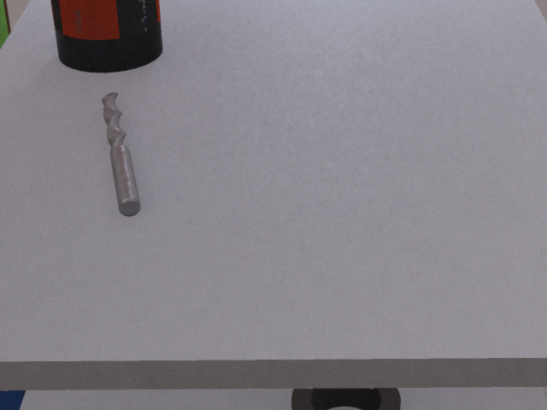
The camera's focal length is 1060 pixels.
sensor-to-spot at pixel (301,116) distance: 0.414 metres
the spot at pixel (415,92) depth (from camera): 0.431 metres
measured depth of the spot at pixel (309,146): 0.392 metres
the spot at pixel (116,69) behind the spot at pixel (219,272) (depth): 0.131 metres
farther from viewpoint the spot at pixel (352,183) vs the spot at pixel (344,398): the spot at pixel (344,398)
